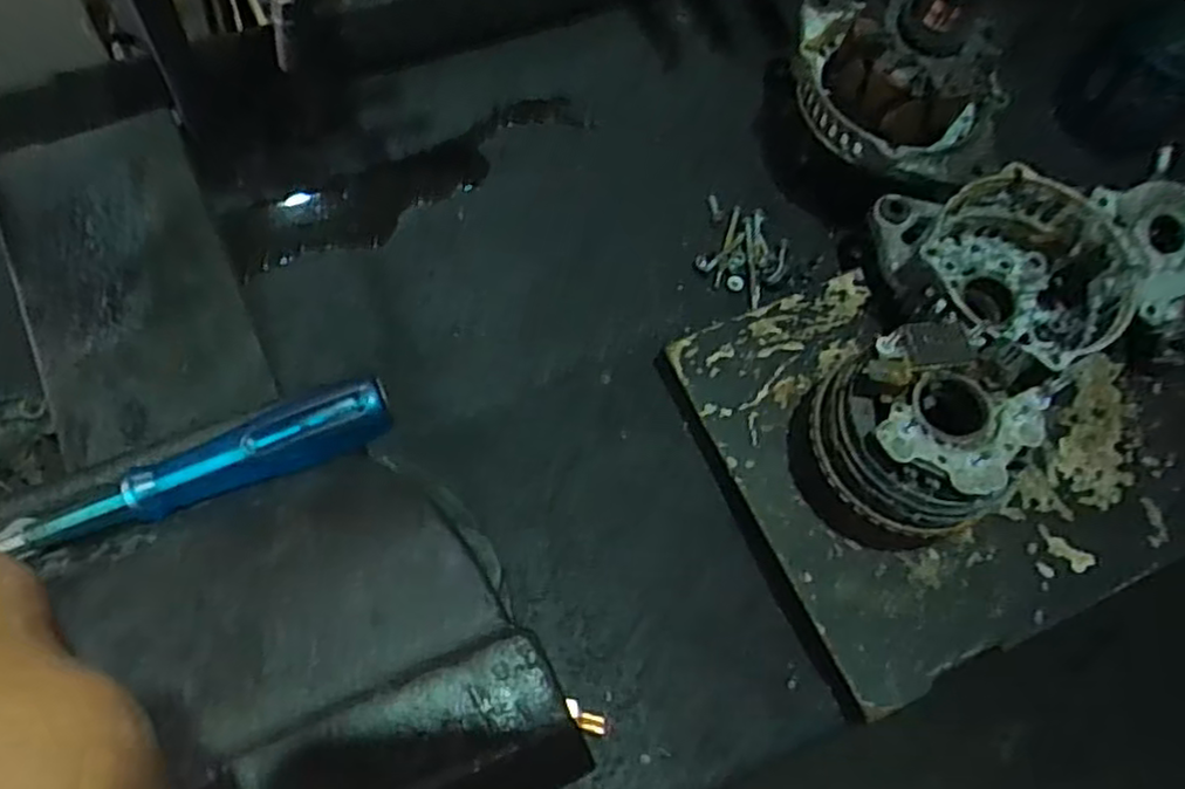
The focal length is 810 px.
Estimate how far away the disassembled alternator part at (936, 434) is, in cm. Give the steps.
Opposite edges: (788, 434), (1046, 434)
True size ≈ 15.8 cm
Size in pixels = 1046 - 788 = 258 px
Distance from the camera = focal length · true size / size in pixels = 810 · 15.8 / 258 = 49.6 cm
